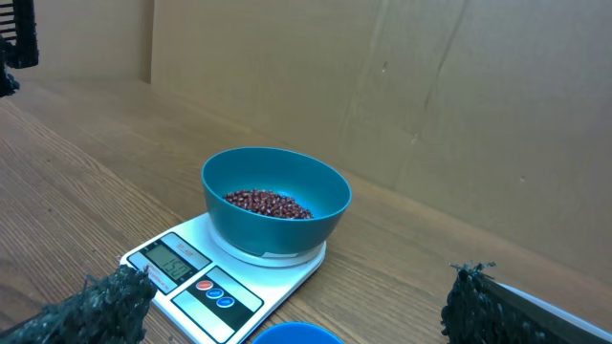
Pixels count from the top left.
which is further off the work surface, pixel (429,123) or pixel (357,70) pixel (357,70)
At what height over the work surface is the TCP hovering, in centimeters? 19 centimeters
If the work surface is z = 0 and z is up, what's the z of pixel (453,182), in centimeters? 6 centimeters
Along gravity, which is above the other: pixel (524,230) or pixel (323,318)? pixel (524,230)
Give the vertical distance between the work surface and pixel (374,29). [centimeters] 28 centimeters
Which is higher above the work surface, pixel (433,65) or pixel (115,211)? pixel (433,65)
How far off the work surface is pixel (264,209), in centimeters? 6 centimeters
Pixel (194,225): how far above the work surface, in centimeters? 2 centimeters
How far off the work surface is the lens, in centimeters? 26 centimeters
